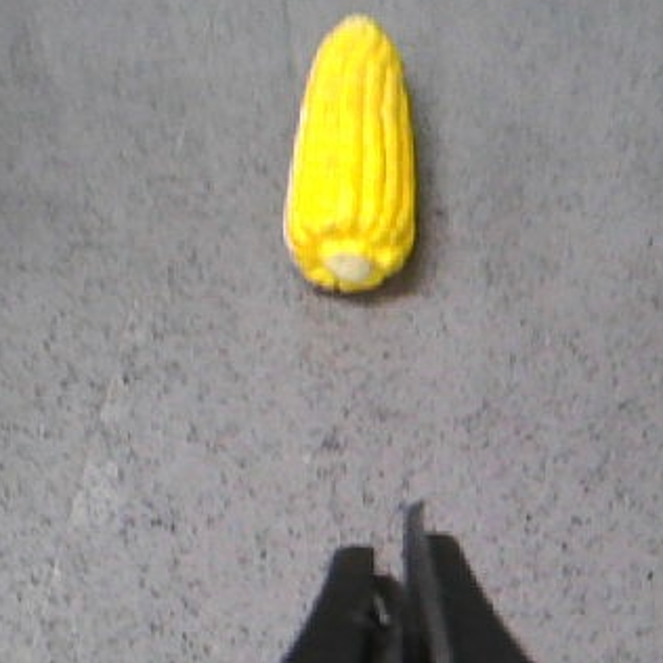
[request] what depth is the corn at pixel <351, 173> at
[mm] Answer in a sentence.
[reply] From the viewpoint of this photo, the corn at pixel <351, 173> is 398 millimetres away.
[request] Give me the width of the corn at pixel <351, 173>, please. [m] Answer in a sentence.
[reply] The corn at pixel <351, 173> is roughly 0.048 metres across.
